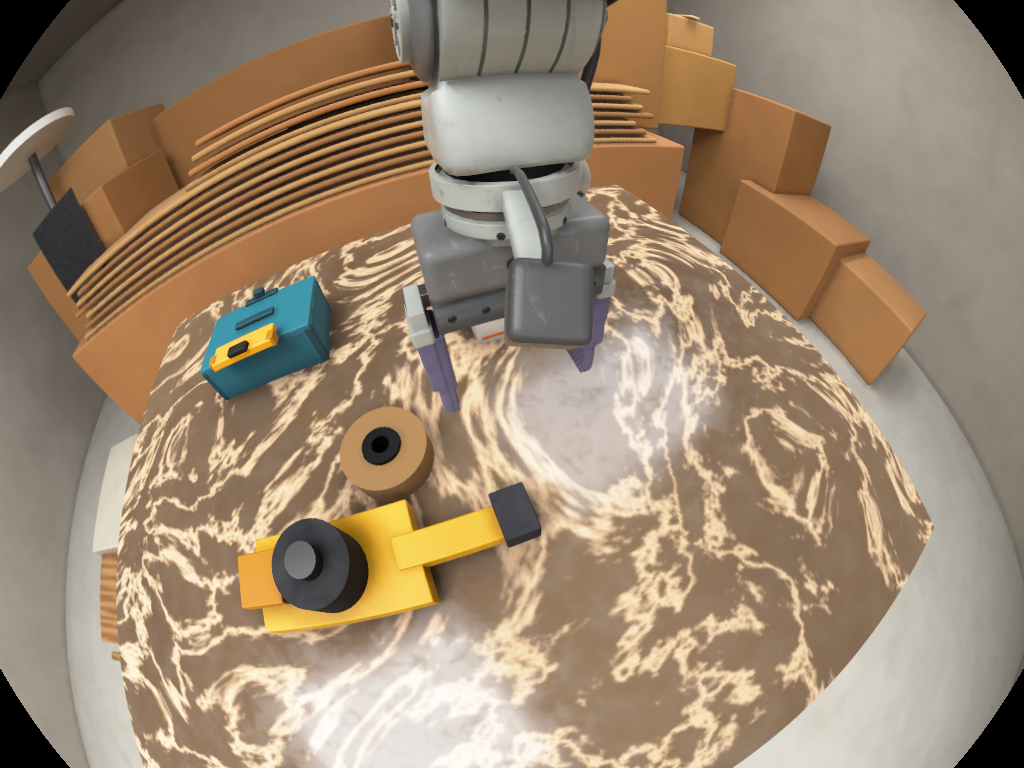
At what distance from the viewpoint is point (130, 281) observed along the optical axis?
71.8 centimetres

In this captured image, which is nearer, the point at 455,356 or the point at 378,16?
the point at 455,356

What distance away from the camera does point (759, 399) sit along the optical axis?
414mm

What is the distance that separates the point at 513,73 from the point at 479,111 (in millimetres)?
23

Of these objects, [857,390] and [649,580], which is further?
[857,390]

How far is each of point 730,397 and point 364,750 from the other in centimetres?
60.8

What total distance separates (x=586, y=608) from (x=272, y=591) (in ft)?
1.019

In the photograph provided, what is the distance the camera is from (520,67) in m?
0.091

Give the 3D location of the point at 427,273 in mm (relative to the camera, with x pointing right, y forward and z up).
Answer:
(-38, 149, 49)

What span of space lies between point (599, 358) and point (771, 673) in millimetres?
456

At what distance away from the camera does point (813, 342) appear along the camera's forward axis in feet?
4.785

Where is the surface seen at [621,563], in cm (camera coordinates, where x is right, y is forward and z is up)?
(11.0, 31.0, -18.0)

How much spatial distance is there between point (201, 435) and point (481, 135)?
2.068 ft

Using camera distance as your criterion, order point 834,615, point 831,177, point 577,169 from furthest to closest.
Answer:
point 831,177 > point 834,615 > point 577,169

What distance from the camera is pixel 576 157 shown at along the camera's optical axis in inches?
4.68

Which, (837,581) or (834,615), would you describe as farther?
(837,581)

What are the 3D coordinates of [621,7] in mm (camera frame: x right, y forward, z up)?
(454, 806, 1561)

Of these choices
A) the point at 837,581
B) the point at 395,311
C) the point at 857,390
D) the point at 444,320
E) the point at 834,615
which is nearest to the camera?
the point at 444,320

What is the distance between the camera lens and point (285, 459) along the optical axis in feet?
1.313

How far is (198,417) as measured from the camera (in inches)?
17.74

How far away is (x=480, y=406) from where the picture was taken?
437 mm

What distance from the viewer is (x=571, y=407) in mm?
429

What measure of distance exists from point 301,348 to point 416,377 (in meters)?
0.194
